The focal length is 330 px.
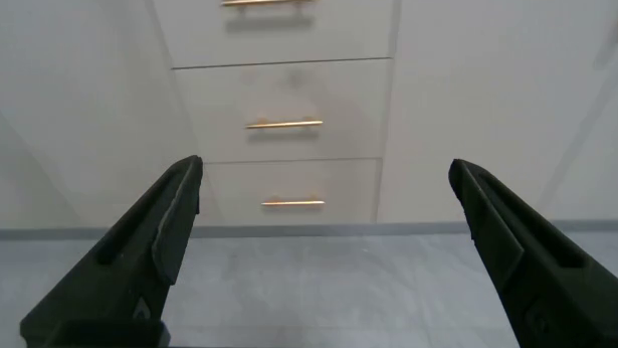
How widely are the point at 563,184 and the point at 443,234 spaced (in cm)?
32.6

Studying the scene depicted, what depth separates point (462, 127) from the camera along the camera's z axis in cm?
73.0

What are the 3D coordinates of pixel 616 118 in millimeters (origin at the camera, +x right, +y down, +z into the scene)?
(668, -121, 720)

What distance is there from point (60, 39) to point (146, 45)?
0.15 meters

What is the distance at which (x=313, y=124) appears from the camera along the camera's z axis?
685 millimetres

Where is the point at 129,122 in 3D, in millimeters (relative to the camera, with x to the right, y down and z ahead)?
(-388, -112, 696)

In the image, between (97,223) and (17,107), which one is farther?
(97,223)

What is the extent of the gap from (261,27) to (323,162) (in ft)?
1.07

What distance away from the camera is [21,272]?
97.4cm

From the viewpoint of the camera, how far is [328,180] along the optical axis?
2.681 feet

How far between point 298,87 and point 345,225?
0.48m

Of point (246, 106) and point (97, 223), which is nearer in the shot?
point (246, 106)

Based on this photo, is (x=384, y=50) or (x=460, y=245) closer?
(x=384, y=50)

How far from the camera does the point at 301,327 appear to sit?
808 mm

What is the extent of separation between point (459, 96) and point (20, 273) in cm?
130.5

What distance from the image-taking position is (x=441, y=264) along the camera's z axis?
0.91m

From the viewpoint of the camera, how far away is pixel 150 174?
797mm

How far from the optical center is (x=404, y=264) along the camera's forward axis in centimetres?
91.5

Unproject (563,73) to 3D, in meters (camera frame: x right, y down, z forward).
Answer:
(0.502, -0.198, 0.652)

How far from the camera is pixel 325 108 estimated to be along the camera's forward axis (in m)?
0.68

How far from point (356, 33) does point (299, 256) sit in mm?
616
